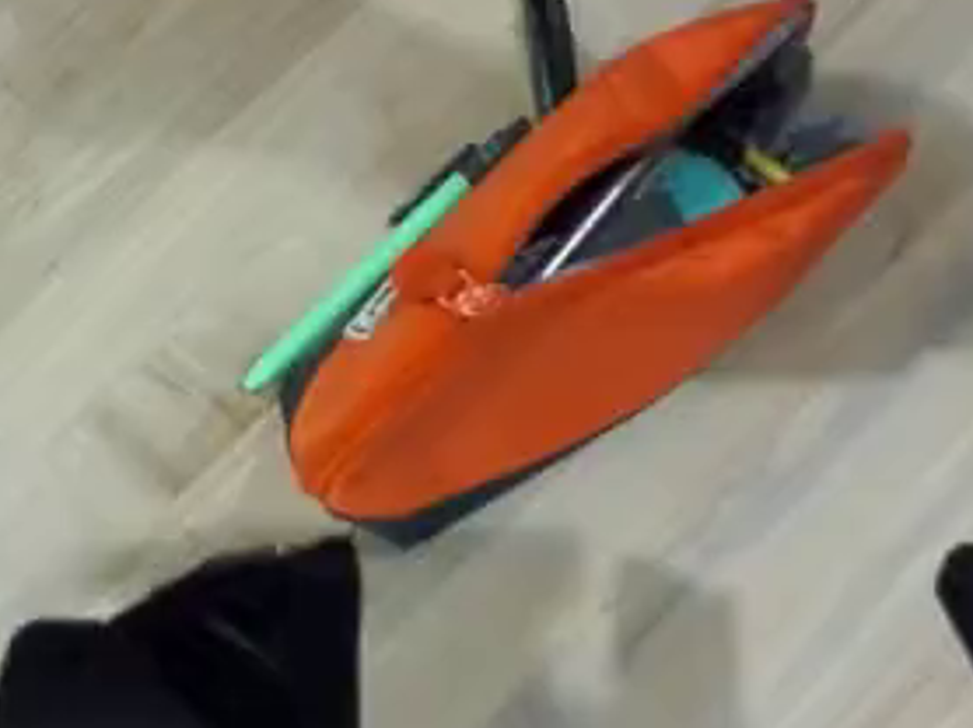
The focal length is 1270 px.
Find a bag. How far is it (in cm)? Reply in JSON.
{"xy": [502, 355], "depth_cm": 38.7}
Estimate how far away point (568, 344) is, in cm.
39.2
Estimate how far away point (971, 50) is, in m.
0.498
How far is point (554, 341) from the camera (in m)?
0.390
